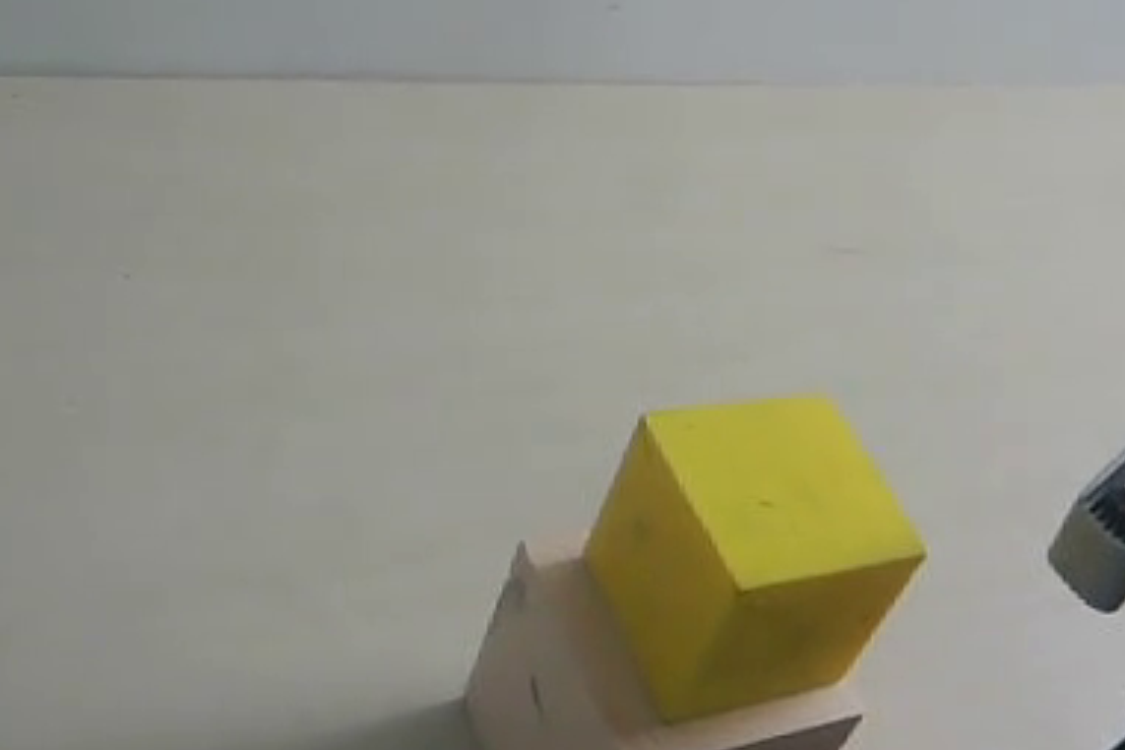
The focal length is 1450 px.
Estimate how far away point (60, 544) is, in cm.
45.3
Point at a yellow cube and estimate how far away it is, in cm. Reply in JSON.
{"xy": [751, 550], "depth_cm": 35.0}
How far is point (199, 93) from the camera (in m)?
0.632
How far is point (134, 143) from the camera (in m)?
0.594
